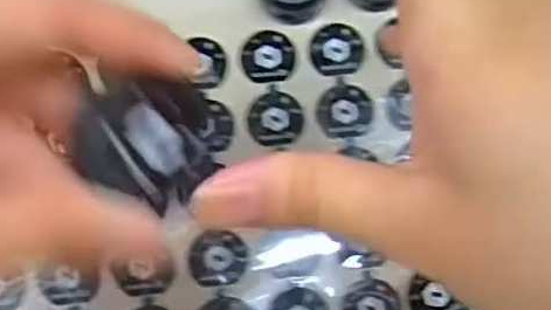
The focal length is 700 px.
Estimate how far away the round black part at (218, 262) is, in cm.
27.8
